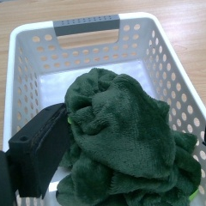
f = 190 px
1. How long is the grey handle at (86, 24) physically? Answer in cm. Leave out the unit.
7.8
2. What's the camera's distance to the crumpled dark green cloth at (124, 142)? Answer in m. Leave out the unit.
0.135
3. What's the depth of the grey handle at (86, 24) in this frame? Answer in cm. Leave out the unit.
22.2
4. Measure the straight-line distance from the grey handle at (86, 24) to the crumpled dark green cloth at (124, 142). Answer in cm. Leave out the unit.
15.5
